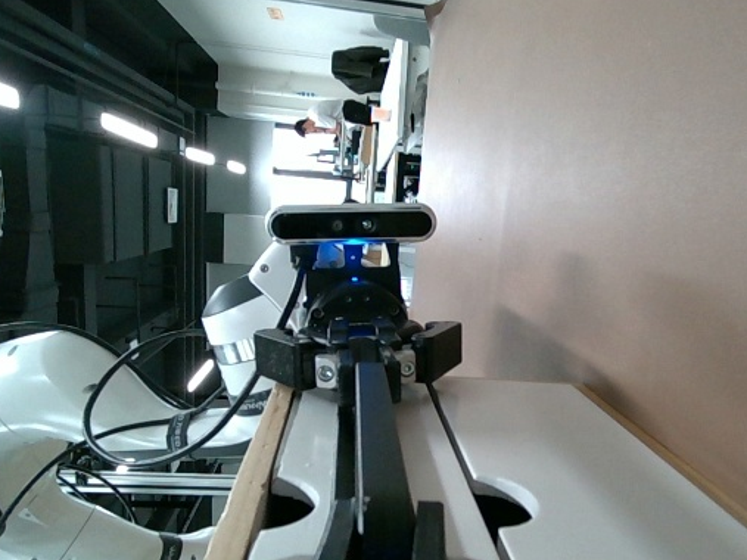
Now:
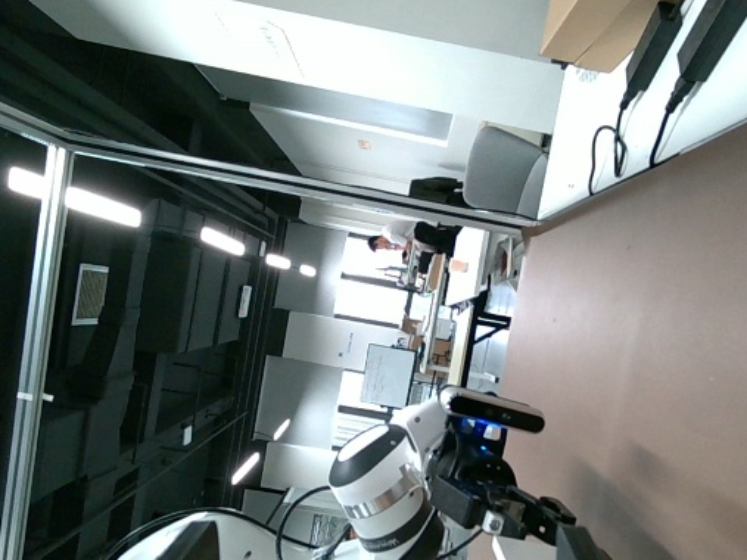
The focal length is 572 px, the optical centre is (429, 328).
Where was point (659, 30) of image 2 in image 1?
out of view
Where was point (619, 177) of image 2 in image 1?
out of view
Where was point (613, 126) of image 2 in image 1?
out of view
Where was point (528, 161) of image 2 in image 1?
out of view
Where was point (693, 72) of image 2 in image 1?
out of view
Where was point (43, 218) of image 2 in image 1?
out of view
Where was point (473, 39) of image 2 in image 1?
out of view
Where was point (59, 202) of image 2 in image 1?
out of view
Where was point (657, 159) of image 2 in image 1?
out of view
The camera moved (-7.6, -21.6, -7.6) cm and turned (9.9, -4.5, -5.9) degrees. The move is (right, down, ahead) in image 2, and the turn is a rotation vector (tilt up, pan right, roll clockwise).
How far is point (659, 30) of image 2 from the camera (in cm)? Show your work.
Same point in image 1: out of view, so can't triangulate
Depth ≈ 75.3 cm
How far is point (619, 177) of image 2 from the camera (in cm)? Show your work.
Same point in image 1: out of view, so can't triangulate
Depth ≈ 86.8 cm
